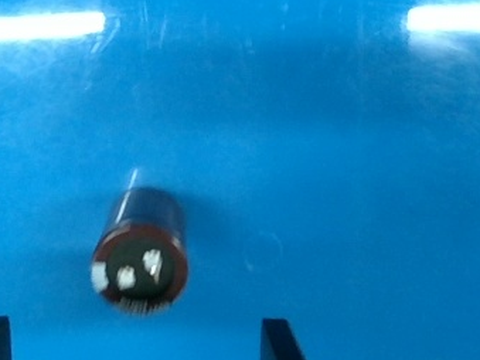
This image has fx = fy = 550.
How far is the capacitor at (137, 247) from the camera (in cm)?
17.0
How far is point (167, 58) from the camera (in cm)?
20.4
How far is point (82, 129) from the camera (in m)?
0.209
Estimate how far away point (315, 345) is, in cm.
22.4
